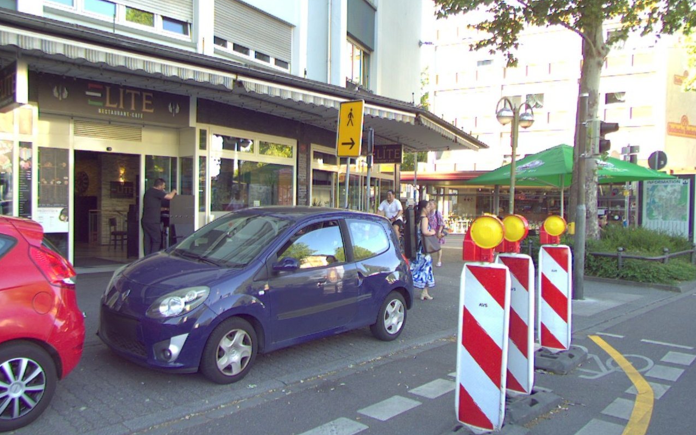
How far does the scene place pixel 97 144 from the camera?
1003cm

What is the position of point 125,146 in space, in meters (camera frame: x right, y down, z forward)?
(-4.50, -1.38, 10.48)

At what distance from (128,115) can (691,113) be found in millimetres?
32870

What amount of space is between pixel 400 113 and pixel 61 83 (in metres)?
7.19

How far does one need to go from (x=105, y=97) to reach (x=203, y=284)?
6.43 m

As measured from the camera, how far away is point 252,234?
17.0 feet

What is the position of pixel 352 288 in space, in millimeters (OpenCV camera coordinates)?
(27, 712, 5765)

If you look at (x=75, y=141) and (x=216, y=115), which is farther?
(x=216, y=115)

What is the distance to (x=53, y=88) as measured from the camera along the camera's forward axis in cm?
871

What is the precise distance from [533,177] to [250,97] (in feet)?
35.4

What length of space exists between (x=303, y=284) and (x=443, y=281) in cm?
617

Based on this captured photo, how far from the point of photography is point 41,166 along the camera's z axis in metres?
9.26

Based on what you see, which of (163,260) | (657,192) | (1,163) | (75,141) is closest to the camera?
(163,260)

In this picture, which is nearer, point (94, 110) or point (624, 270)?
point (94, 110)

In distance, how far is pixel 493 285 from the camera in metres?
10.7

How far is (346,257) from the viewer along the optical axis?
573 centimetres

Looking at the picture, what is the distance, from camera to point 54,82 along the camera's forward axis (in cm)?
869

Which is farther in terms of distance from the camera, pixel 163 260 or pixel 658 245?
pixel 658 245

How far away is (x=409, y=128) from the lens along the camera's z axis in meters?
16.9

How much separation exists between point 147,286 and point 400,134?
1429 cm

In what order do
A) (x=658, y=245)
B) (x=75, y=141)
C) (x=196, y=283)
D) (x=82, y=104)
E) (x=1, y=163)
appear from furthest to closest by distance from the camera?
1. (x=658, y=245)
2. (x=75, y=141)
3. (x=82, y=104)
4. (x=1, y=163)
5. (x=196, y=283)

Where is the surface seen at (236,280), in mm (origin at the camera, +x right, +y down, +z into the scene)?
(-978, 528, 4644)

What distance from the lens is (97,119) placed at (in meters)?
10.0
